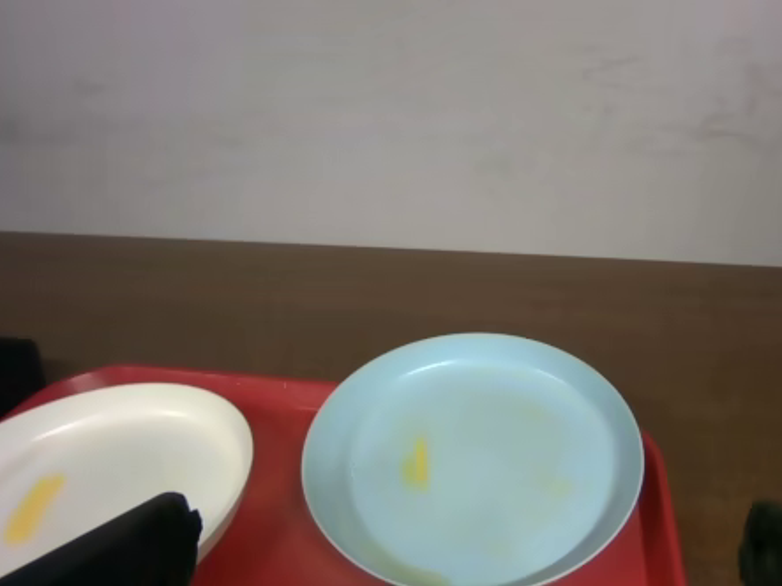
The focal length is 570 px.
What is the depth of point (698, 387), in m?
0.408
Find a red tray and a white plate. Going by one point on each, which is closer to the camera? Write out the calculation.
Red tray: at (270, 567), depth ≈ 28.0 cm
White plate: at (472, 461), depth ≈ 33.0 cm
Comparison: 28.0 < 33.0
Closer to the camera: red tray
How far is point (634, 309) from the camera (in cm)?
51.0
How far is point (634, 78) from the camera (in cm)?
52.7
